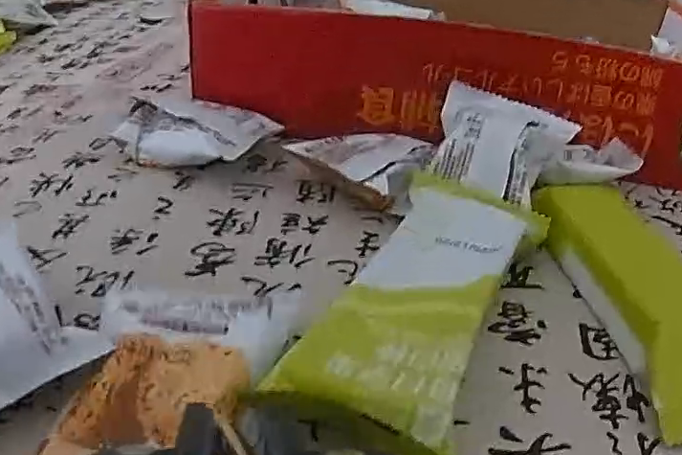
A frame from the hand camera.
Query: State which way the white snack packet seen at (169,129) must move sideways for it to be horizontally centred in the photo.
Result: right
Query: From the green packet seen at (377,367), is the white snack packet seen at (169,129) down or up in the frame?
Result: up
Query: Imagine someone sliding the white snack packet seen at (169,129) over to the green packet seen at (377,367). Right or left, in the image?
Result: right
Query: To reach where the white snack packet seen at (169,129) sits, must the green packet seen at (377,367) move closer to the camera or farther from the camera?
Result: farther
